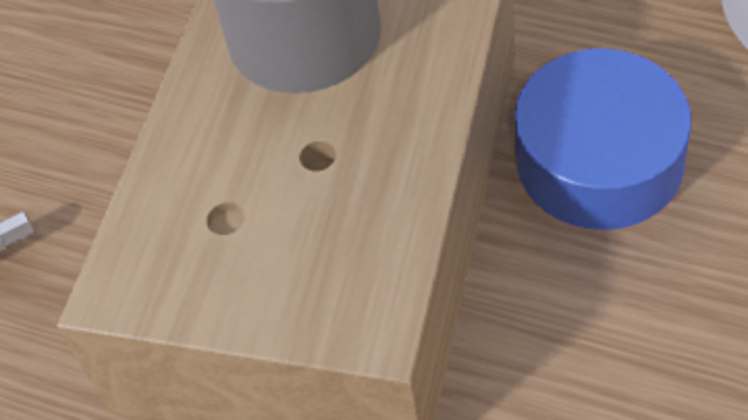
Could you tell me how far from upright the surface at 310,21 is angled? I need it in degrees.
0 degrees
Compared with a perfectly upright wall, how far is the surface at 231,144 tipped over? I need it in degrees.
90 degrees
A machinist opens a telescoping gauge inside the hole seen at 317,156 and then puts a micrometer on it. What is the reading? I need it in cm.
1.0 cm
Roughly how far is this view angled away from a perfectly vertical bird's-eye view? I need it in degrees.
34 degrees
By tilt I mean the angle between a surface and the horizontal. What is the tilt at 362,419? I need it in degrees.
90 degrees
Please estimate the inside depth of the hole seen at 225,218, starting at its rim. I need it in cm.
0.4 cm
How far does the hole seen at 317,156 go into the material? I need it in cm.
1.0 cm
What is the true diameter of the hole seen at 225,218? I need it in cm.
1.0 cm
